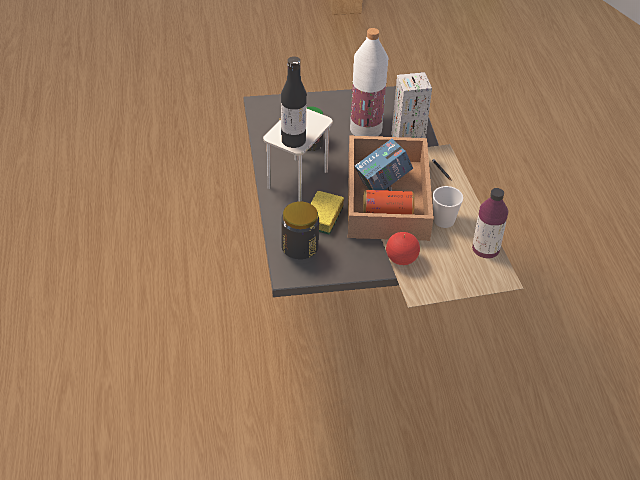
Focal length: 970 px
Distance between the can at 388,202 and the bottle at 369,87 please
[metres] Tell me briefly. Around 0.34 m.
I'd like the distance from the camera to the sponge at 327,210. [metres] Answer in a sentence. It's 2.37 m away.
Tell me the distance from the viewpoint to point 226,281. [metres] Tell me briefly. Maybe 3.50 m.
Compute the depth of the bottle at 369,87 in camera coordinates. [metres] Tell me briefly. Roughly 2.50 m from the viewpoint.
